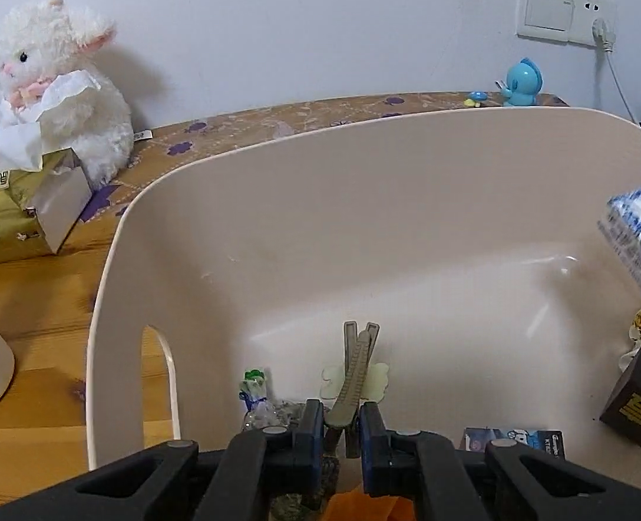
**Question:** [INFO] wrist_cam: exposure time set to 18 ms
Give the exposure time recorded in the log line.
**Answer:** 18 ms

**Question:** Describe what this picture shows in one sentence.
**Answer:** A black gripper reaches into a large beige plastic tub holding a few small items, with a fluffy white stuffed toy, a tissue pack and a small blue figurine on the wooden surface behind it.

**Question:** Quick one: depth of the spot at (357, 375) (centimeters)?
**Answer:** 16.4

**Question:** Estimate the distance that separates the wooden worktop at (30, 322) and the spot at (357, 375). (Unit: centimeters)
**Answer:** 28.4

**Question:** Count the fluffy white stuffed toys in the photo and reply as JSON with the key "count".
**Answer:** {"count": 1}

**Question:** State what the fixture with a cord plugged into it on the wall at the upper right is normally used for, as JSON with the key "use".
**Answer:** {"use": "supplying electrical power to plugged-in devices"}

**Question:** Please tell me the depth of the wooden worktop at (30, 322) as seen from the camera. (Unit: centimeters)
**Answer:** 29.8

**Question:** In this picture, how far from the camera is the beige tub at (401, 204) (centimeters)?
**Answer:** 24.6

